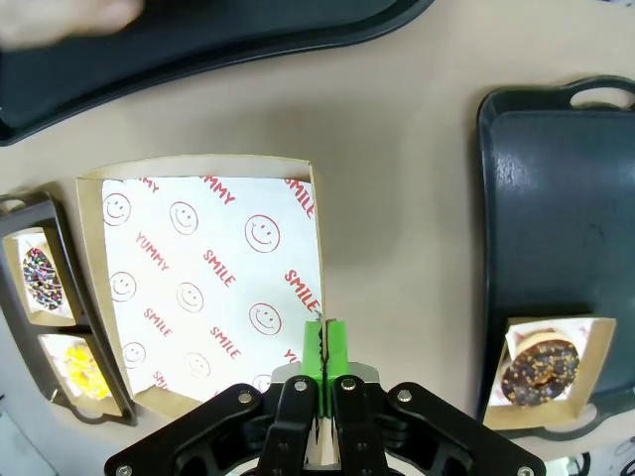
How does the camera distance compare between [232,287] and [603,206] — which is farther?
[603,206]

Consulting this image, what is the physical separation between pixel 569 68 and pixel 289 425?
0.363 meters

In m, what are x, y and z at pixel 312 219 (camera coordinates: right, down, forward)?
(-0.003, -0.012, 0.152)

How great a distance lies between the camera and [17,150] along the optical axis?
38.6cm

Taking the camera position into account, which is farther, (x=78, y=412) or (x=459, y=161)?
(x=78, y=412)

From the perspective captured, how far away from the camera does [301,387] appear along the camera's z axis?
10.1cm

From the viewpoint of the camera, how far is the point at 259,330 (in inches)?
6.90

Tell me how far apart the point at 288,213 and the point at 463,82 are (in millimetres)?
229

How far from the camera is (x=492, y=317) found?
32.9 centimetres

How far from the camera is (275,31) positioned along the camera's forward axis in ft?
0.941

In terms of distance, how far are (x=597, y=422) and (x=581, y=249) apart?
0.251m

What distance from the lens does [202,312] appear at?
0.591 feet

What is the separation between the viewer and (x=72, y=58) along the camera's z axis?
32.5 centimetres

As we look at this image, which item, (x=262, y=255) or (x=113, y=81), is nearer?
(x=262, y=255)

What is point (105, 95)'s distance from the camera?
13.15 inches

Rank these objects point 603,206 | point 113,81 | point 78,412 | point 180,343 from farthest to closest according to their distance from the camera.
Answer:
point 78,412 > point 113,81 > point 603,206 > point 180,343

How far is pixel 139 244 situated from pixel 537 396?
396 mm

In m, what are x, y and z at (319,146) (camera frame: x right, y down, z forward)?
(0.001, -0.092, 0.319)

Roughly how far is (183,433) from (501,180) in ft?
1.021

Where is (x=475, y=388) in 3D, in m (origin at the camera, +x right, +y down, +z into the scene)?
(0.181, 0.163, 0.366)

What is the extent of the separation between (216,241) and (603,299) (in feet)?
1.281

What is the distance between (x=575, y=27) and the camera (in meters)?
0.233

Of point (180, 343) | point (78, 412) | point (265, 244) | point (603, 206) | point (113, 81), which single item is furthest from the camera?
point (78, 412)
